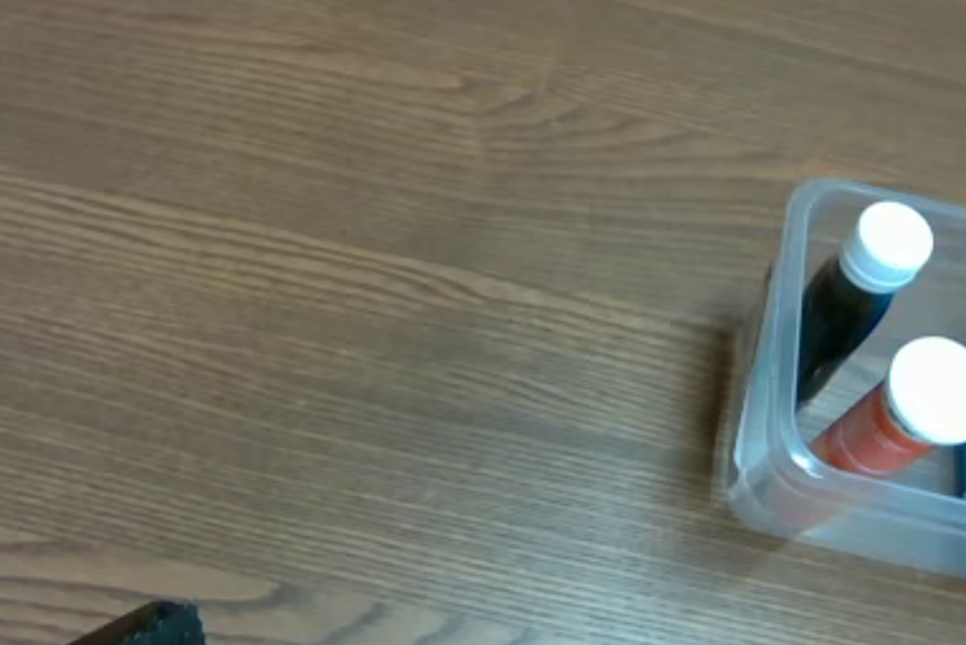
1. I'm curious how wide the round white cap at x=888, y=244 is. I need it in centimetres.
~2.8 centimetres
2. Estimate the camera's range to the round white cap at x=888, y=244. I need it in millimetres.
~303 millimetres
